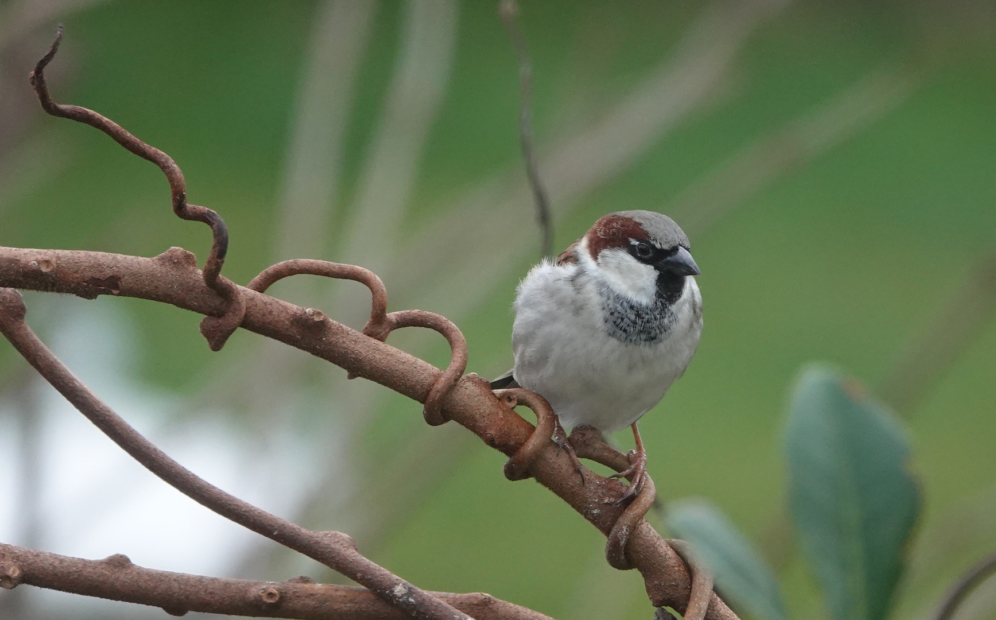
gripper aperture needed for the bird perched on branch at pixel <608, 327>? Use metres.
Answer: 0.057 metres
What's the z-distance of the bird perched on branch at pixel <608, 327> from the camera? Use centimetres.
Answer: 49.9 centimetres
